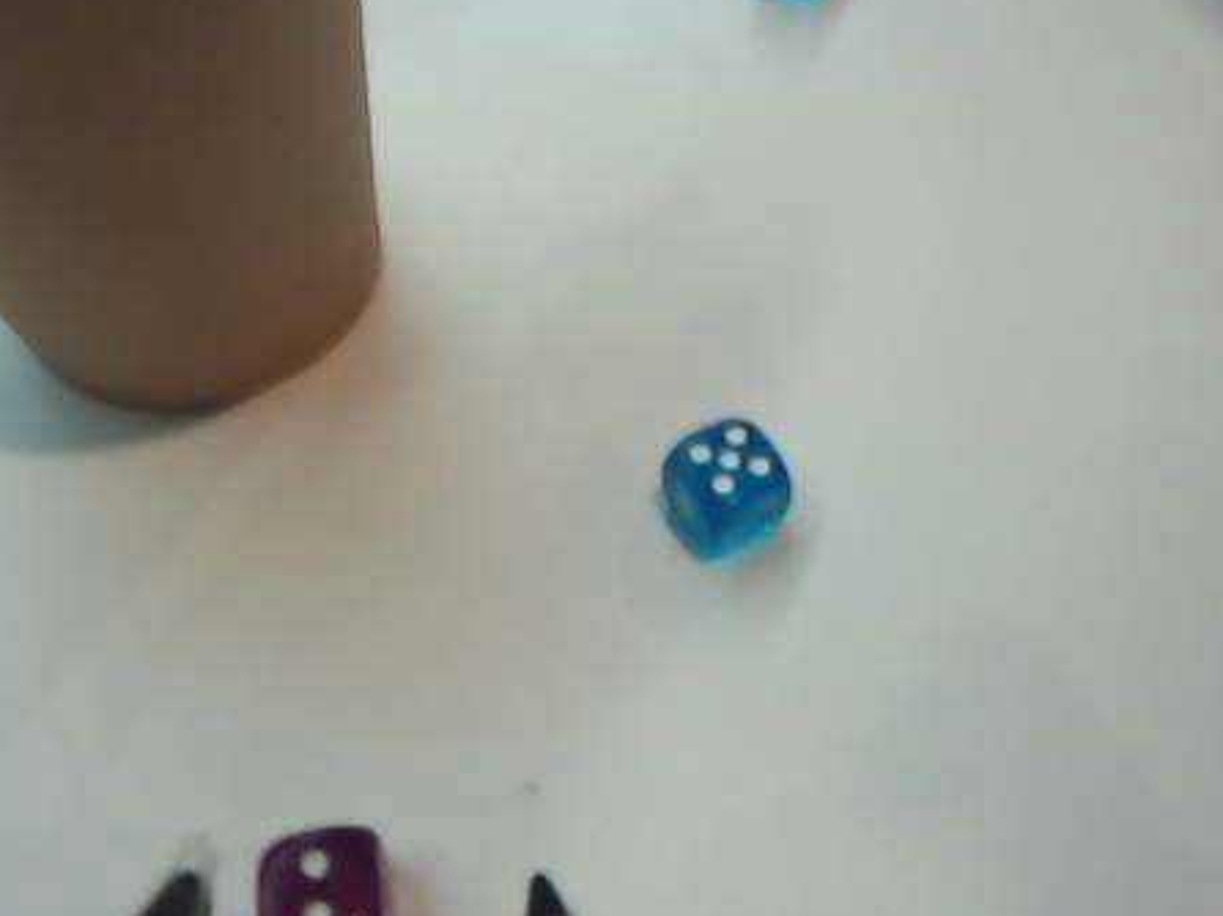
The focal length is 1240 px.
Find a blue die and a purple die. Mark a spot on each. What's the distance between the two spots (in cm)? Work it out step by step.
Blue die: at (722, 484), depth ≈ 14.0 cm
Purple die: at (322, 876), depth ≈ 12.0 cm
Difference in the image plane ≈ 5.6 cm
Depth difference = 14.0 - 12.0 = 2.0 cm
Straight-line distance = √(difference in the image plane² + depth difference²) = √(5.6² + 2.0²) = 5.9 cm
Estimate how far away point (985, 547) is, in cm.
14.6
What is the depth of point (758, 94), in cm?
19.2
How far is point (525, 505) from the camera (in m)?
0.155
